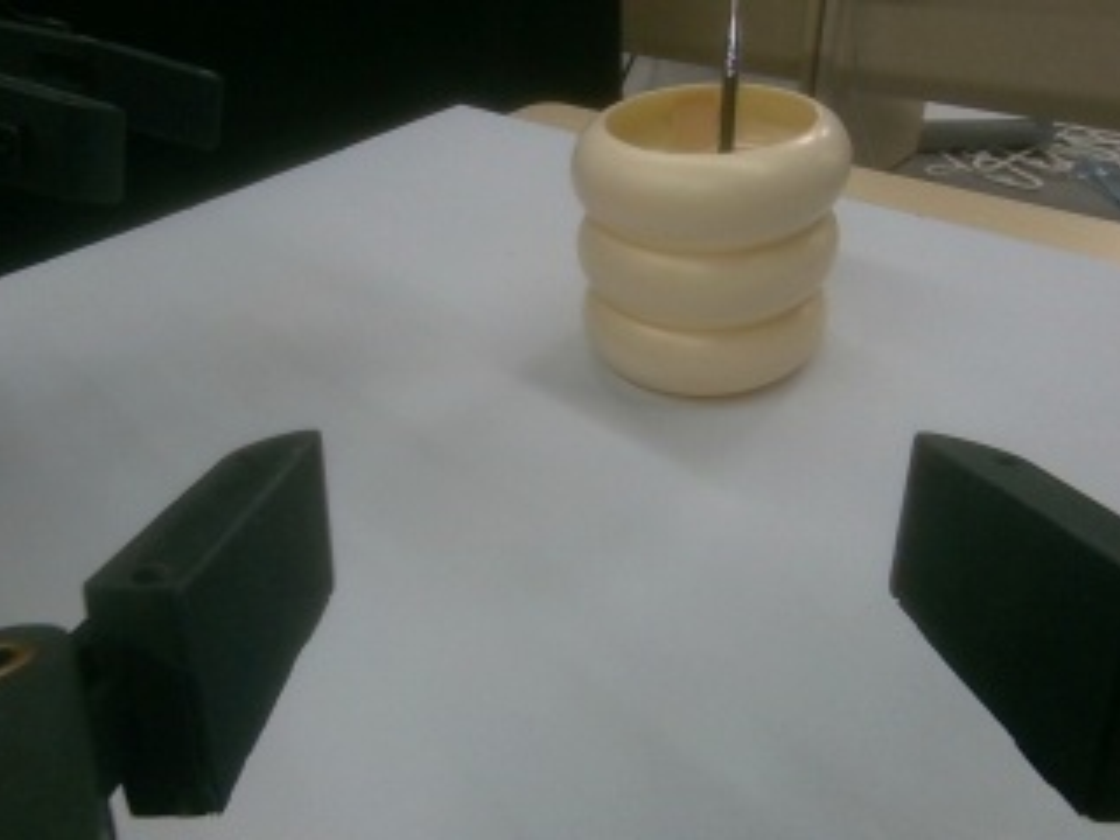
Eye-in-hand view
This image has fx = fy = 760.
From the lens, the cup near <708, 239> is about 26.0cm away.
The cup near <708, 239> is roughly 9.5cm across.
